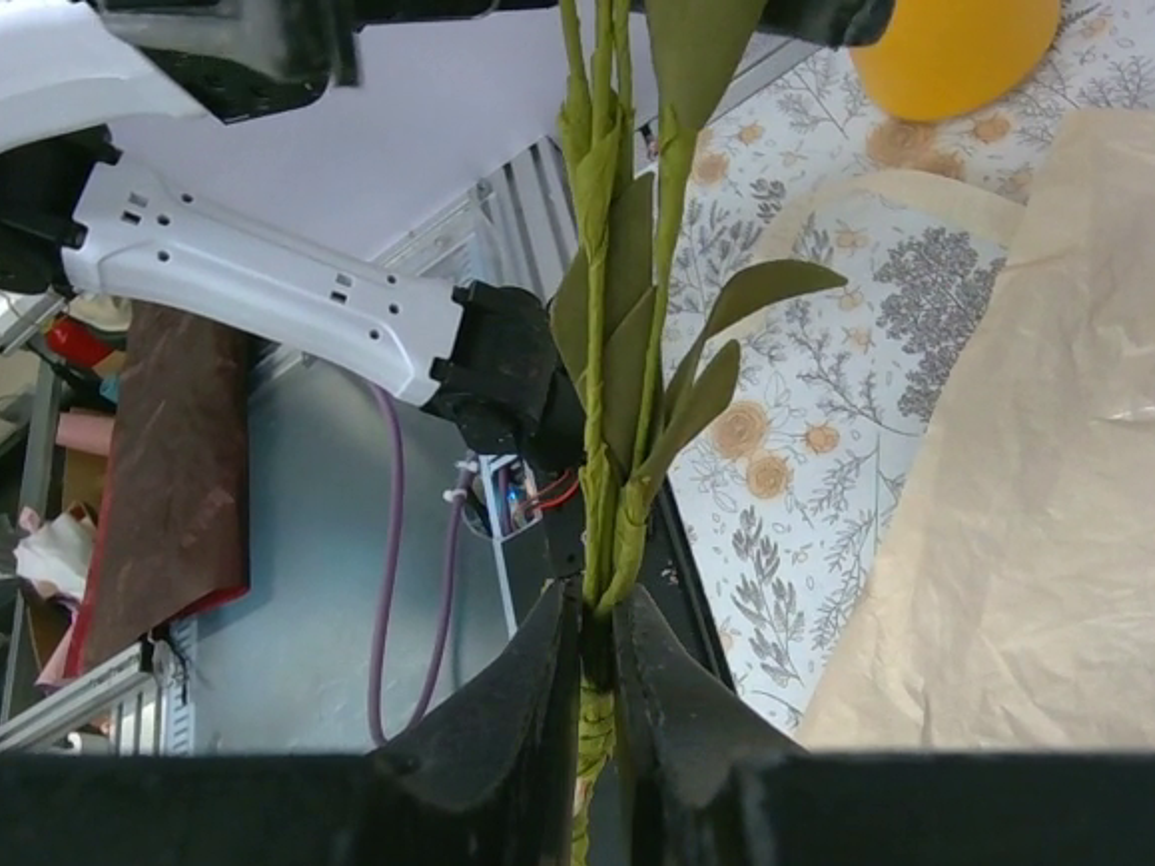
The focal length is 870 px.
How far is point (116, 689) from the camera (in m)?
0.788
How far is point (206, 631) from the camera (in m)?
0.776
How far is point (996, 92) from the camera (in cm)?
52.2
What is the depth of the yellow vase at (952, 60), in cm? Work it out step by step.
True size ≈ 10.9 cm
Opposite edges: (852, 60), (1040, 60)
Apparent size = 1040 - 852 = 188 px
Depth = focal length * true size / apparent size = 870 * 10.9 / 188 = 50.4 cm
